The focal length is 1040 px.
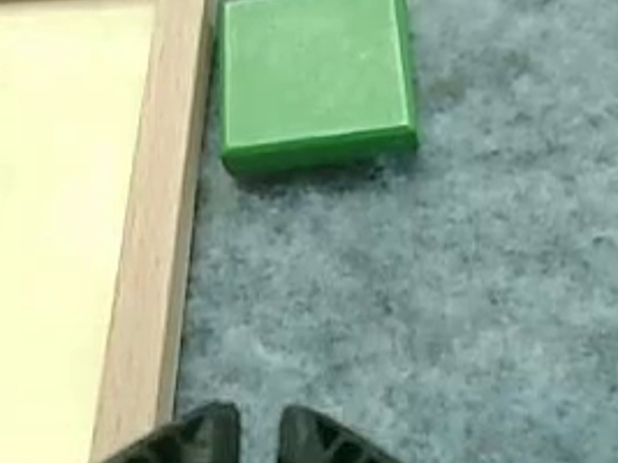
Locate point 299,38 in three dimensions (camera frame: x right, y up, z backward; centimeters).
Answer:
(-0.2, 3.5, -19.1)

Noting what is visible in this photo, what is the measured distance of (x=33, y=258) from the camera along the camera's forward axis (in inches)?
7.46

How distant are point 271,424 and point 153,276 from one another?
3.2cm

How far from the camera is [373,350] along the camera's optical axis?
17.3 centimetres

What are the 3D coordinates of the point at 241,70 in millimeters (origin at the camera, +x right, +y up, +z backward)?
(-12, 29, -190)

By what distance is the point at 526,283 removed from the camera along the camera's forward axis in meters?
0.174

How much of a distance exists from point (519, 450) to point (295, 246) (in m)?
0.052

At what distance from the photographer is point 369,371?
0.564 ft

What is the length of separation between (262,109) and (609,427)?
7.9 cm

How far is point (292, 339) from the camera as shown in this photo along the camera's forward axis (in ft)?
0.581

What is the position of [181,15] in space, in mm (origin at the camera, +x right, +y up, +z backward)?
(-24, 41, -198)

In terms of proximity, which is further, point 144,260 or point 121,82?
point 121,82

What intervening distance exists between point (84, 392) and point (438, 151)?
7.5cm

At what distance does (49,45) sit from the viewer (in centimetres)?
21.0

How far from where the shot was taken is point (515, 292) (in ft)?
0.568

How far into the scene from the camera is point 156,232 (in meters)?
0.180

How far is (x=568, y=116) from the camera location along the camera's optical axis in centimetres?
18.6

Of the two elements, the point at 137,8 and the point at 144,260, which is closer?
the point at 144,260

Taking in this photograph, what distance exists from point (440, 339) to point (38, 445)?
69mm

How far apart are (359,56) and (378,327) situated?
0.049 meters
